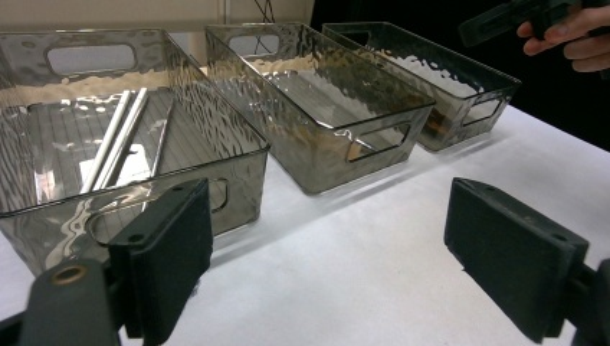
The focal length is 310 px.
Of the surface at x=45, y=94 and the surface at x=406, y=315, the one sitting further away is the surface at x=45, y=94.
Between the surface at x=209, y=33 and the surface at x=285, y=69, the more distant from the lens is the surface at x=285, y=69.
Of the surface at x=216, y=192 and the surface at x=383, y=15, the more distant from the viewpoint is the surface at x=383, y=15.
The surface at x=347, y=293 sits 22.6 cm from the camera.
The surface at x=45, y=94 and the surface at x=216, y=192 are 26.9 cm apart.
